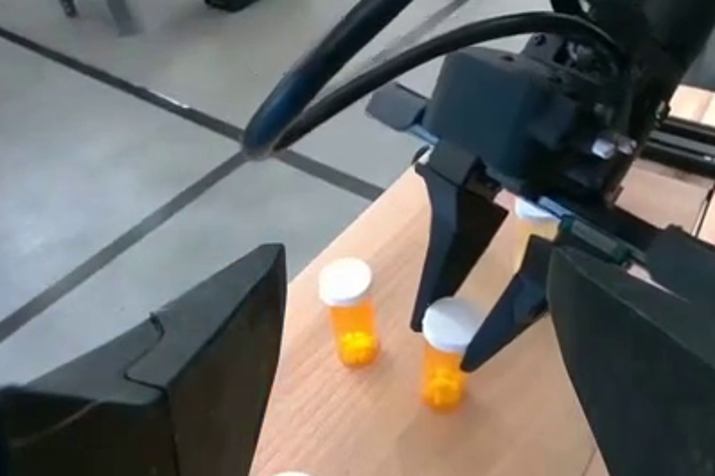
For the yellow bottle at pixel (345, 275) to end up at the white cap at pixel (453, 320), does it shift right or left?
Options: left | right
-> right
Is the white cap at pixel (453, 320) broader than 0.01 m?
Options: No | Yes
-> Yes
